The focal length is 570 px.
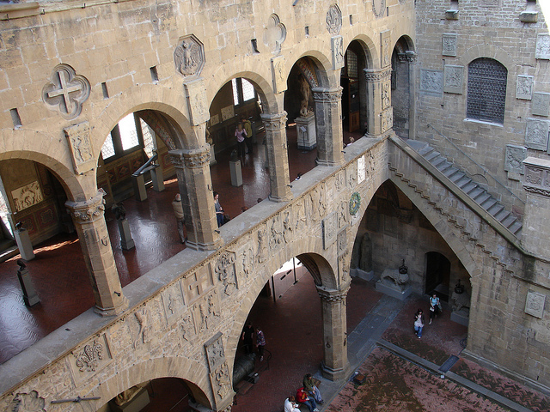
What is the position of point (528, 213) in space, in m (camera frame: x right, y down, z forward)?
(8.17, 0.24, 18.38)

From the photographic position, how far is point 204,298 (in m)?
13.8

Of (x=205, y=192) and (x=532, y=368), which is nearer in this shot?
(x=205, y=192)

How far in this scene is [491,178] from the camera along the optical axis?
2120 cm

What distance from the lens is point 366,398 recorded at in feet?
65.1

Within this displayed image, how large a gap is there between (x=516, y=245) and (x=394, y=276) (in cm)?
683

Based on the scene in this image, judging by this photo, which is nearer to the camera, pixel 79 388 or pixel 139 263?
pixel 79 388

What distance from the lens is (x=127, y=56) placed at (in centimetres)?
1125

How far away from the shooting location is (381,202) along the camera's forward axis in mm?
24312

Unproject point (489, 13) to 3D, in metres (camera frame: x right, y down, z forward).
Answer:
(7.29, -6.56, 19.36)

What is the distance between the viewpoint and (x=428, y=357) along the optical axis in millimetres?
21562

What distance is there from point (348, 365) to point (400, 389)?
6.51ft

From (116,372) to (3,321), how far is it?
2.81m

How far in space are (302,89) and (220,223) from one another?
8.46 metres

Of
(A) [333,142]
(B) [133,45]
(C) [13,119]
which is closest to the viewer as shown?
(C) [13,119]

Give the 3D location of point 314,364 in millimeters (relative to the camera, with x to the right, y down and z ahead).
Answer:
(1452, 5887, 21141)

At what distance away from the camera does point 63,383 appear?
1076cm

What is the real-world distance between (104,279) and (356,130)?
48.4 feet

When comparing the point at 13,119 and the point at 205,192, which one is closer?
the point at 13,119

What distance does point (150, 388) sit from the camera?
774 inches

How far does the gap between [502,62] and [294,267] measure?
12310 millimetres

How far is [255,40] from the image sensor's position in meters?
14.3

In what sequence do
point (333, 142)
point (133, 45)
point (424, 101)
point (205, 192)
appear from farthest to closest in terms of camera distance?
point (424, 101) → point (333, 142) → point (205, 192) → point (133, 45)
